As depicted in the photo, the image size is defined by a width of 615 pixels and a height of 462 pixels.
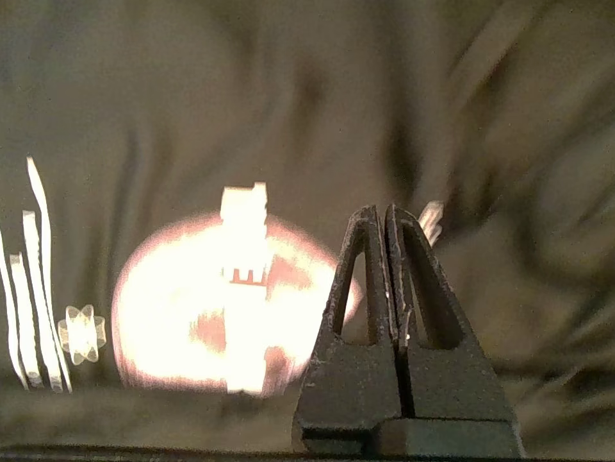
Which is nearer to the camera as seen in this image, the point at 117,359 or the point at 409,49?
the point at 409,49

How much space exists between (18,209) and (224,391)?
0.446ft

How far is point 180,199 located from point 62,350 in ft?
0.36

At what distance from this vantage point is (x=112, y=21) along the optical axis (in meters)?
0.18

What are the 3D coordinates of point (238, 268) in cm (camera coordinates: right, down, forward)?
(-3.3, 1.8, 20.4)

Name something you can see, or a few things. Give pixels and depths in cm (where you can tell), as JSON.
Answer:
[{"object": "white neck label", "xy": [430, 219]}, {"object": "dark cloth", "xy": [510, 129], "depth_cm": 16.7}]

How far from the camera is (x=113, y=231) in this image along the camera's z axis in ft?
0.68

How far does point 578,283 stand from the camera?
0.18 meters

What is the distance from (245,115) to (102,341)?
14.3 cm

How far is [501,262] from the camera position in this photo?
18.4 centimetres

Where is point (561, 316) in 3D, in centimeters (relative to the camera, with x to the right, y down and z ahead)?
(12.1, 4.1, 18.6)

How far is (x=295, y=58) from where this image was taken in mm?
171

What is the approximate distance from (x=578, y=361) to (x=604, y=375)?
0.02m

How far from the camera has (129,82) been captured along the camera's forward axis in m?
0.18

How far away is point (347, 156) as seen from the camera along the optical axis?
7.07 inches

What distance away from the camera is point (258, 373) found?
221 millimetres

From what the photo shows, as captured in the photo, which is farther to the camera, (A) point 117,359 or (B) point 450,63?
(A) point 117,359
